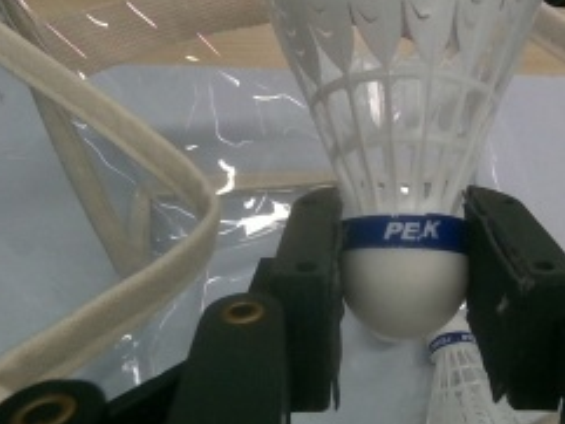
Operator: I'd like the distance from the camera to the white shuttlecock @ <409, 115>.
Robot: 8.9 centimetres
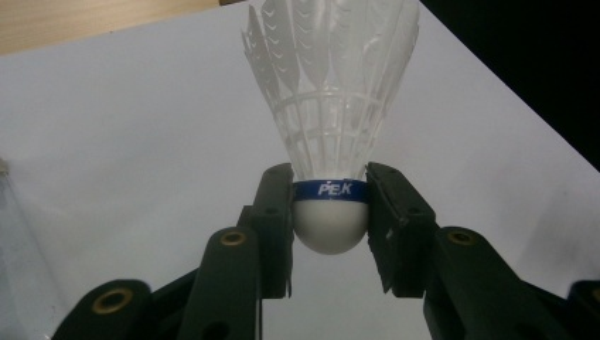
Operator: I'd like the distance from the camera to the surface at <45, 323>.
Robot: 17.2 centimetres
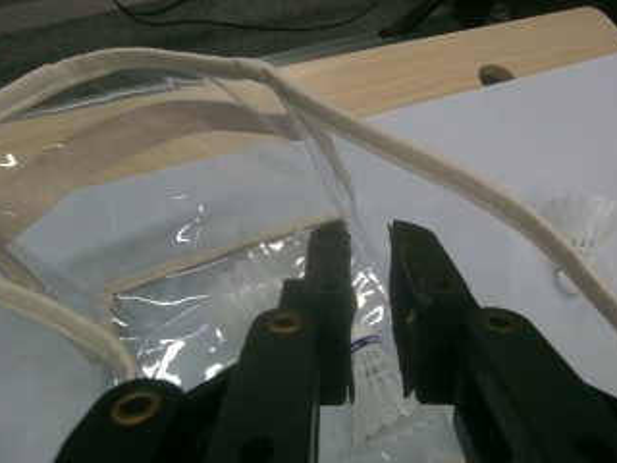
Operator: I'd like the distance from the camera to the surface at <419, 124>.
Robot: 41.5 centimetres
